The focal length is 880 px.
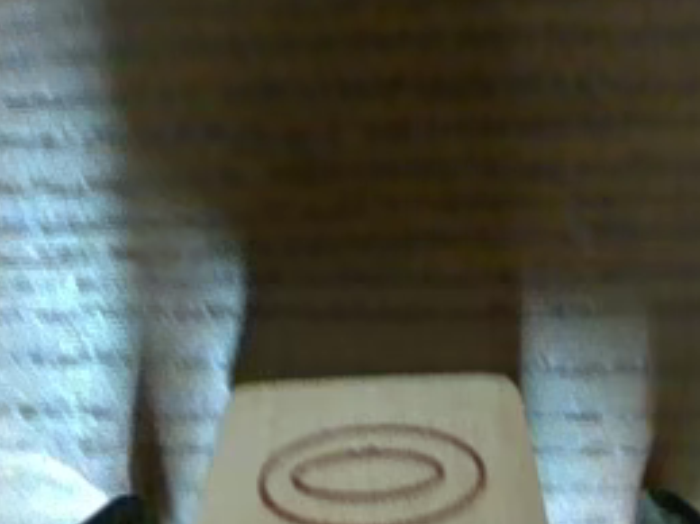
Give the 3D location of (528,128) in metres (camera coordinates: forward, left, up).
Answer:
(0.075, -0.015, 0.012)

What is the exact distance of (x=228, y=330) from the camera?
0.09 metres

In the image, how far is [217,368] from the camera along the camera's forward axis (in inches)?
3.45

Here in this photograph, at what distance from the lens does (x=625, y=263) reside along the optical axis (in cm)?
8.0

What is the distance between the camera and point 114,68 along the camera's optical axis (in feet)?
0.24

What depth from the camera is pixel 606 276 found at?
0.266ft

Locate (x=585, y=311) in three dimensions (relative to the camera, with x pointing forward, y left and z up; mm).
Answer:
(83, -22, -5)

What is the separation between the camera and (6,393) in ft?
0.30

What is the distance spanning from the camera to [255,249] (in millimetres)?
82

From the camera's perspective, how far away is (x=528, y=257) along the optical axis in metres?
0.08

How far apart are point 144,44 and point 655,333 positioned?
0.05m

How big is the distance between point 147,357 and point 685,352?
2.07 inches

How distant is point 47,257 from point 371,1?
0.127 feet

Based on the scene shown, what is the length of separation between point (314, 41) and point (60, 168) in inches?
1.01

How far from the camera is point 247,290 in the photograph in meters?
0.08

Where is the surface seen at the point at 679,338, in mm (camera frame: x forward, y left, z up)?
(84, -32, -7)
